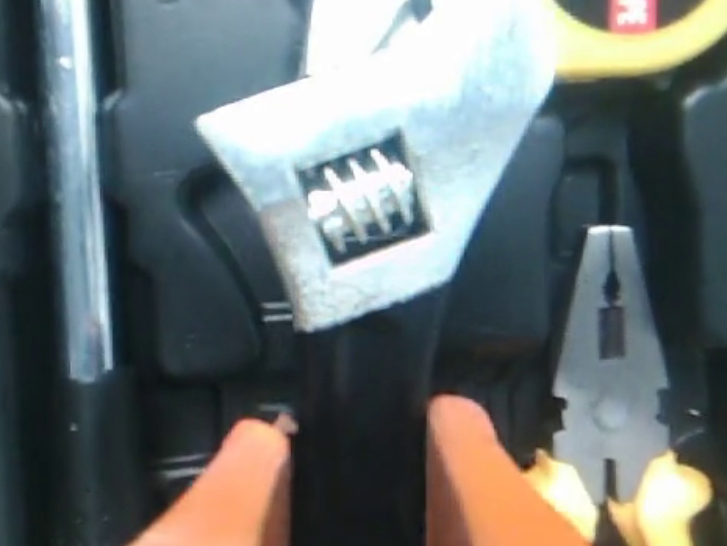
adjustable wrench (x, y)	(376, 163)
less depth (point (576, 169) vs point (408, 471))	point (408, 471)
